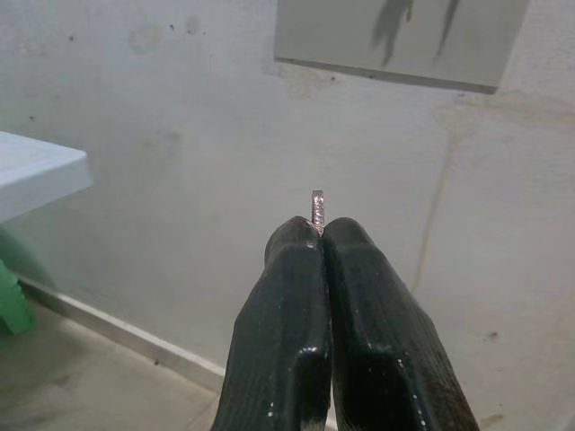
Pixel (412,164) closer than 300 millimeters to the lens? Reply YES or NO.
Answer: NO
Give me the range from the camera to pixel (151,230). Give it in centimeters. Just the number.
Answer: 81.6
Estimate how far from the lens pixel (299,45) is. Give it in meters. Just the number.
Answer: 0.521
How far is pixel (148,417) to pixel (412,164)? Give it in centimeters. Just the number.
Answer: 83.0
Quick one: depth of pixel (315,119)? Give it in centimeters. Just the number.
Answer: 55.8
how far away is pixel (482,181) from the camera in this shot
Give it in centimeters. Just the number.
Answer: 50.0
